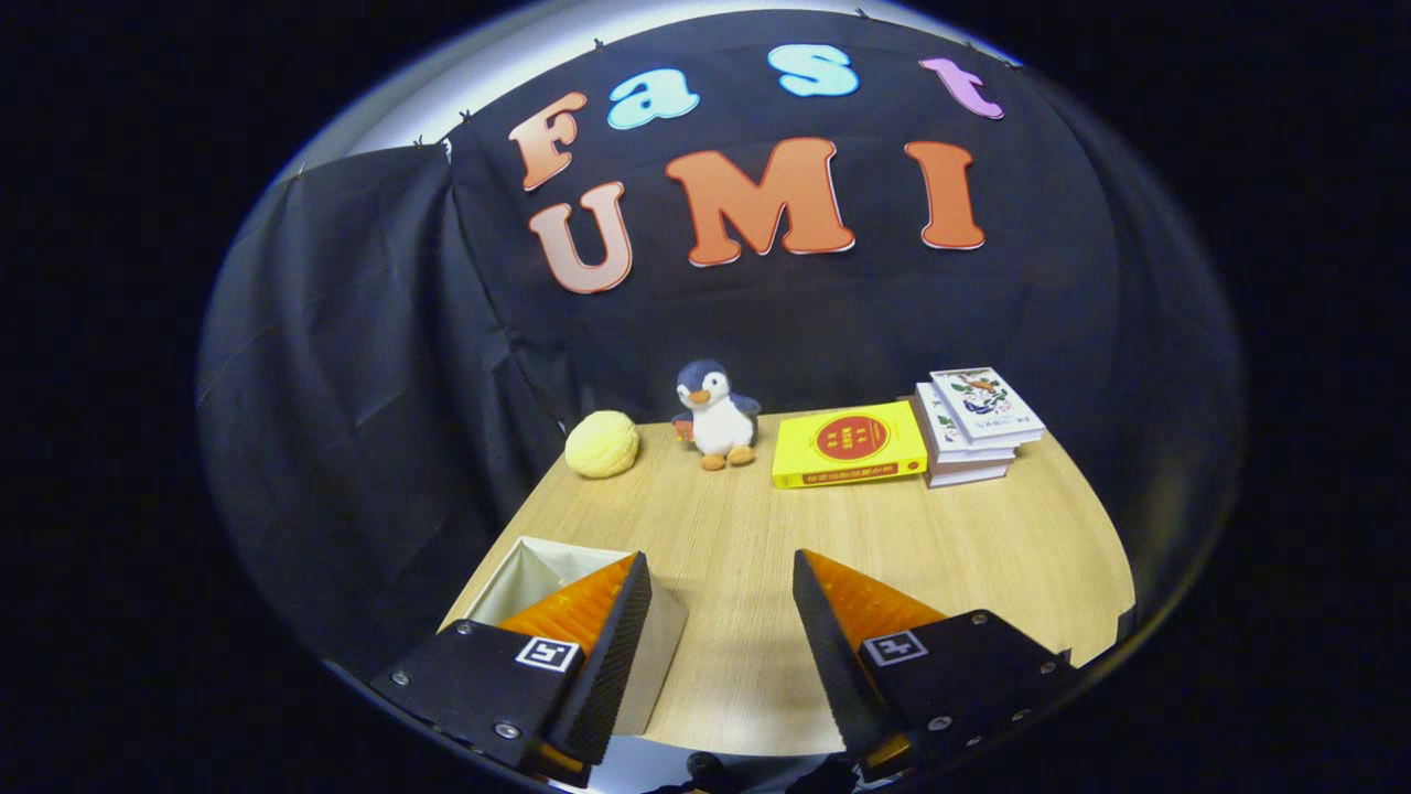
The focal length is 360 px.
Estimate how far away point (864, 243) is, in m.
0.62
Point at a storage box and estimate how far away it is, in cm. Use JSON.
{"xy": [541, 566], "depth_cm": 41.1}
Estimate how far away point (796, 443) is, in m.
0.64
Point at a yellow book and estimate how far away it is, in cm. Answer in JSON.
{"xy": [850, 444], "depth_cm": 58.5}
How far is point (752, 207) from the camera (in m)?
0.63
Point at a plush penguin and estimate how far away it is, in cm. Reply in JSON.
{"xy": [718, 426], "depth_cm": 68.0}
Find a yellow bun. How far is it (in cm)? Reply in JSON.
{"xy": [600, 450], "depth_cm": 70.4}
